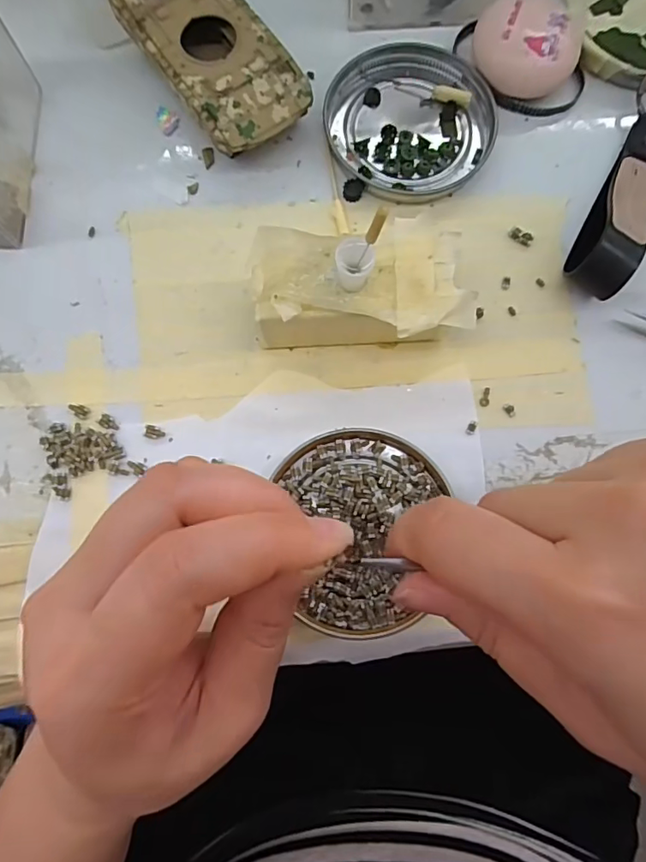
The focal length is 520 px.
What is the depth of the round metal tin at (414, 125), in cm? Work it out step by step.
Endpoints: (322, 122), (497, 122)
Real size: about 8.3 cm
Apparent size = 497 - 322 = 175 px
Depth = focal length * real size / apparent size = 520 * 8.3 / 175 = 24.7 cm
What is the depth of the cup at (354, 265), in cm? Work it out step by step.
Endpoints: (354, 237), (354, 292)
Real size: about 2.0 cm
Apparent size = 292 - 237 = 55 px
Depth = focal length * real size / apparent size = 520 * 2.0 / 55 = 18.9 cm
